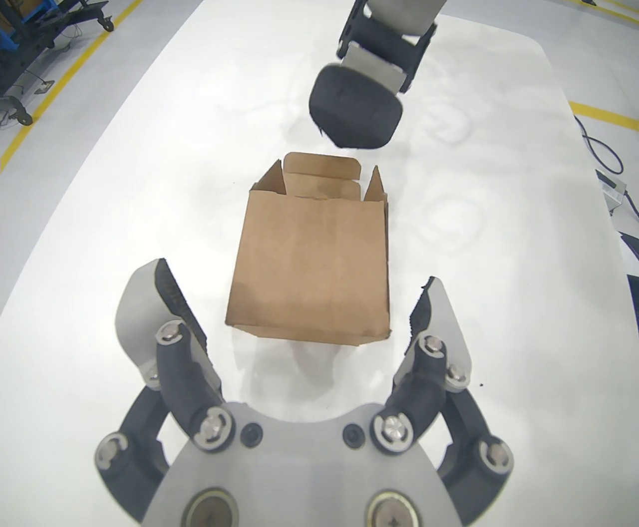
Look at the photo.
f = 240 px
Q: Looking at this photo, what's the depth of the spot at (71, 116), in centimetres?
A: The spot at (71, 116) sits about 121.8 centimetres away.
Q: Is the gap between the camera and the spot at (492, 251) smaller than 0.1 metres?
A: no
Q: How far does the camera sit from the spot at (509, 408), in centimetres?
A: Depth: 17.2 centimetres.
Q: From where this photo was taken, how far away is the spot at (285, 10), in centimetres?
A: 37.2 centimetres.
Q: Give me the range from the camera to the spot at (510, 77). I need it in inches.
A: Maybe 12.4 inches.
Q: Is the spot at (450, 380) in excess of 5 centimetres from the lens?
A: yes
